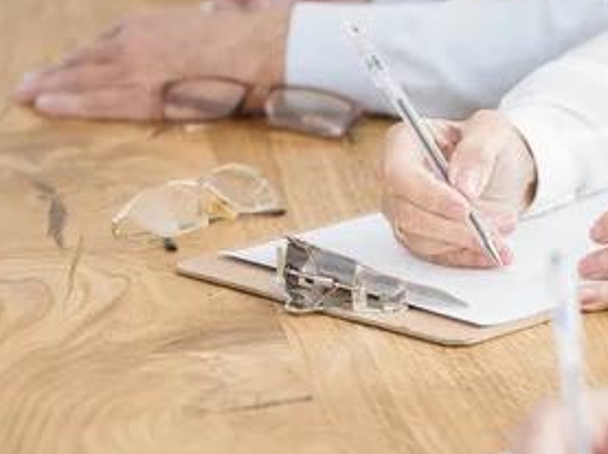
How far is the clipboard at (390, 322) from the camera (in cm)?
143.1
